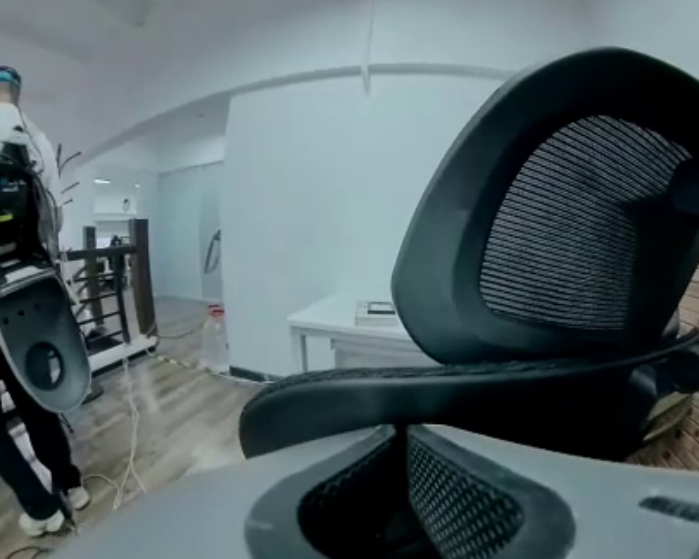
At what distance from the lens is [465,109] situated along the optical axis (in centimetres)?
127.3

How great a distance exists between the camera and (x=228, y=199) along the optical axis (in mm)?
1830

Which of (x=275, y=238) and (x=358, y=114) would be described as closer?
(x=358, y=114)

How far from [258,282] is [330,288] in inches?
21.68

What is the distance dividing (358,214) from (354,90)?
79.3cm

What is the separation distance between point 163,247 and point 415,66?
207.40 inches

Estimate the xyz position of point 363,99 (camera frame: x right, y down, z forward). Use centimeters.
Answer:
(4.7, -110.4, 144.6)

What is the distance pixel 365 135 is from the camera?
1473 mm

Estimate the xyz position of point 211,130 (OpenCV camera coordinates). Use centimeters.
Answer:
(-225.0, -235.8, 378.6)

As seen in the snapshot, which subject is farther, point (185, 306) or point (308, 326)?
point (185, 306)

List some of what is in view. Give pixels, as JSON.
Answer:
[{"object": "backrest", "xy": [604, 223]}]

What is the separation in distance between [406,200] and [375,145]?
0.384 metres

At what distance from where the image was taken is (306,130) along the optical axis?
62.33 inches

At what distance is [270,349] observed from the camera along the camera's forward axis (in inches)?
74.65

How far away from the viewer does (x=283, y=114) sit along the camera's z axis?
63.63 inches

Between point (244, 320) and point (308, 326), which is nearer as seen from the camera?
point (308, 326)

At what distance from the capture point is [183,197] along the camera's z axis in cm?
441.9

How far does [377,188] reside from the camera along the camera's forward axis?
1496mm
